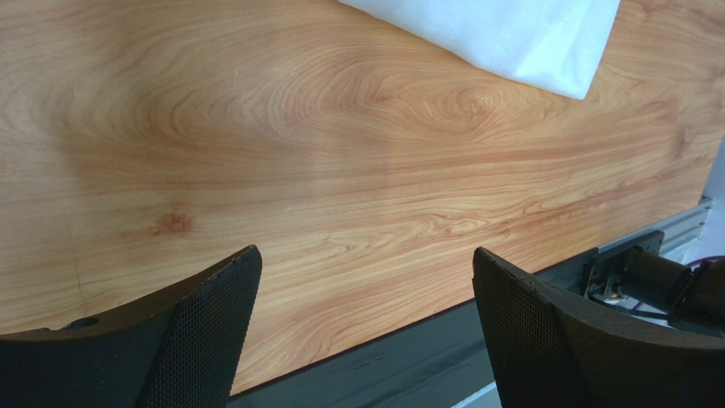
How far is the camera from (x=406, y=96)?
0.219 m

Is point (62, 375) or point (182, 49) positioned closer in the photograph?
point (62, 375)

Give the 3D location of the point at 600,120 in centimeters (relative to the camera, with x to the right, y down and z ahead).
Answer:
(22.3, -8.3, 34.8)

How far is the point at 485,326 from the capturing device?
5.14 inches

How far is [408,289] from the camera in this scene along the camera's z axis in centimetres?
27.7

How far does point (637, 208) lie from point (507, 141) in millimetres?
306

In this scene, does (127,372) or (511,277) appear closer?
(127,372)

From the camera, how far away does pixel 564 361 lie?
0.078 m

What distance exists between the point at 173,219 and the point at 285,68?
8.8 centimetres

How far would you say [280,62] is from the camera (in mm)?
174

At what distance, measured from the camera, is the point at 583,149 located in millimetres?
349

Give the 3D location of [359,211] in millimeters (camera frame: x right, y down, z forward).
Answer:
(-5, 2, 228)

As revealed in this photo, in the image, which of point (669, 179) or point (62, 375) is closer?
point (62, 375)

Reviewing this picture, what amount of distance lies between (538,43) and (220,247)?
22.4 cm

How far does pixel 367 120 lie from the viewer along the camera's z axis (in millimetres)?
211

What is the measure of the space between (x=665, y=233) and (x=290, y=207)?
60.8 centimetres

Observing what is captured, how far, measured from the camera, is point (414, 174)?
0.796ft

